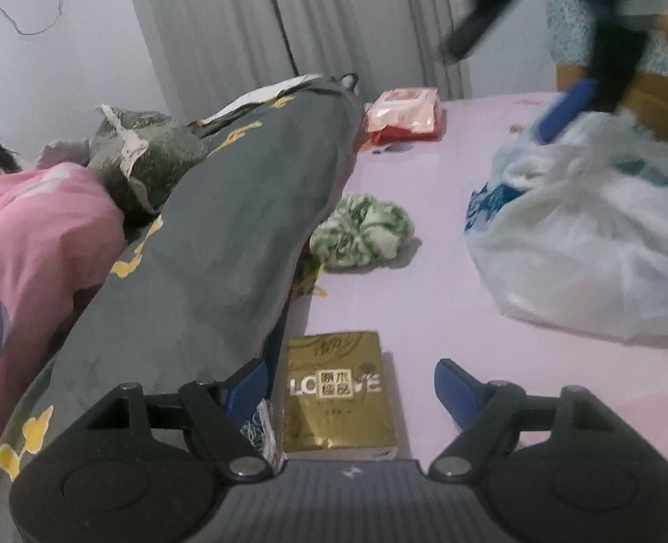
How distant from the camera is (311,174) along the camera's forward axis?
355 mm

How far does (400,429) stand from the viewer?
175 mm

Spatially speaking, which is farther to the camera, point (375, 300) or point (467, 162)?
point (467, 162)

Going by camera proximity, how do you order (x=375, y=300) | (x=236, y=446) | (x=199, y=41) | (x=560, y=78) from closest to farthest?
(x=236, y=446) → (x=375, y=300) → (x=560, y=78) → (x=199, y=41)

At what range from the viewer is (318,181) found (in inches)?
14.07

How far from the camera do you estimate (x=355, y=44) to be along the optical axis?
2003 mm

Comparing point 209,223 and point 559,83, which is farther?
point 559,83

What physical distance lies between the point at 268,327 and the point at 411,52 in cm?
236.3

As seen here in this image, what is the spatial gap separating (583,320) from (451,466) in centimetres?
17.7

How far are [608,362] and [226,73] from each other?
2.837m

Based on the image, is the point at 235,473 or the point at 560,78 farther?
the point at 560,78

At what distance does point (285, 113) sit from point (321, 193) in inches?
7.08

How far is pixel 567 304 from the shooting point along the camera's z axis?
0.590 ft

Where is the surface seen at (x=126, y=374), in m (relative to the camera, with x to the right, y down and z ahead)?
(-0.120, 0.057, 0.168)

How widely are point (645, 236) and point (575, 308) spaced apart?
0.066 meters

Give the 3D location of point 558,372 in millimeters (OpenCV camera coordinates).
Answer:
(133, 60, 170)

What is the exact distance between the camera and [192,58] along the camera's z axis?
7.366ft

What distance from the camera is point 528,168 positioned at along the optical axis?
237 mm

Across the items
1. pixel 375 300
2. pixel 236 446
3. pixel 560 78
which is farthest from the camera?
pixel 560 78

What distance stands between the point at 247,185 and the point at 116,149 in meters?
0.274

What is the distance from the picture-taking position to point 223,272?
0.227 m

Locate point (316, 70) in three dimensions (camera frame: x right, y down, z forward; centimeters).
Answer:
(-13.5, -140.3, 214.3)

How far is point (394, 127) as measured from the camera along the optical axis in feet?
1.582
